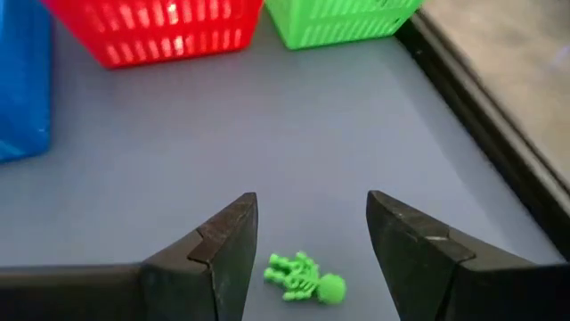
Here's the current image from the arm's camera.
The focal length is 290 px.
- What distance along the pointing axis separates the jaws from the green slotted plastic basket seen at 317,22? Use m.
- 0.099 m
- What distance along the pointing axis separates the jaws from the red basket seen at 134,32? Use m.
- 0.065 m
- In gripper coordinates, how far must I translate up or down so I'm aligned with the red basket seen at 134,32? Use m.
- up by 0.065 m
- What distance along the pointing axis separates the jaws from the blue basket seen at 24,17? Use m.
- 0.055 m
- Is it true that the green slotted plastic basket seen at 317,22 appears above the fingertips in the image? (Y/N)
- Y
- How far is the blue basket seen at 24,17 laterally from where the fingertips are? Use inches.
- left by 5.2 in
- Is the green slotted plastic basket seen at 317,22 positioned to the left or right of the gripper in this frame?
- right
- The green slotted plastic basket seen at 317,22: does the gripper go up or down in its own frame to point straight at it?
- up
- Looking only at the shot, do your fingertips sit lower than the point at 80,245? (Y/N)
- N
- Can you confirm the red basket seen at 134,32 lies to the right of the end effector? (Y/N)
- N
